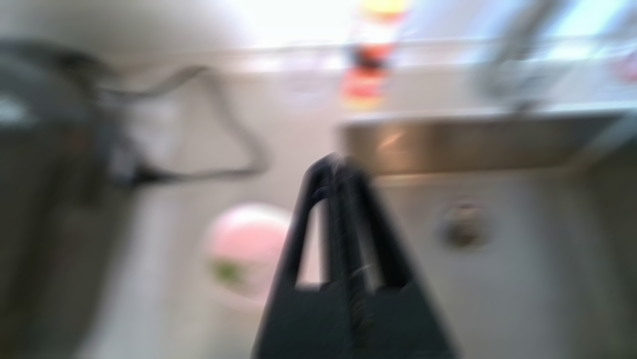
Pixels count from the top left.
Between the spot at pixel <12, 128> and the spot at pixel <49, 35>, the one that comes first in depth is the spot at pixel <12, 128>.
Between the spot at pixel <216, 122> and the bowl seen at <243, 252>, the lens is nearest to the bowl seen at <243, 252>.
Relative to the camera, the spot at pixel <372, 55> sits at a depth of 47.9 centimetres.
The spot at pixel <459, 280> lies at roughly 72.0 centimetres from the camera.
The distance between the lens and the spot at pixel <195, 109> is 58.8 centimetres.
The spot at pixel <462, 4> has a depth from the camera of 52.7 centimetres.
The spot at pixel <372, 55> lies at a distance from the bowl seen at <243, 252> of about 30.1 centimetres.
